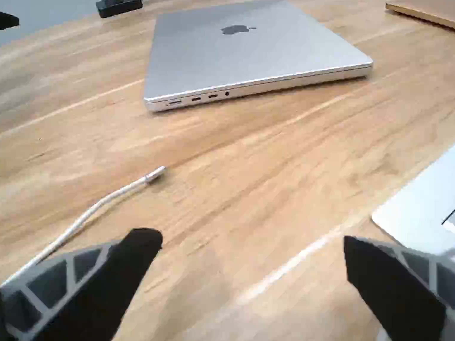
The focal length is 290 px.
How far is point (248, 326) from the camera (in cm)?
12.0
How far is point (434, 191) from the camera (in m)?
0.165
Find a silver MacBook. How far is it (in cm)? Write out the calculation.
Pixel: (222, 52)
Endpoints: (148, 65), (334, 33)
Span in pixels = √((334 - 148)² + (65 - 33)²) = 189 px
Real span ≈ 21.6 cm
Depth = focal length × real span / span in pixels = 290 × 21.6 / 189 = 33.1 cm
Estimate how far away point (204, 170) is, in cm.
19.8
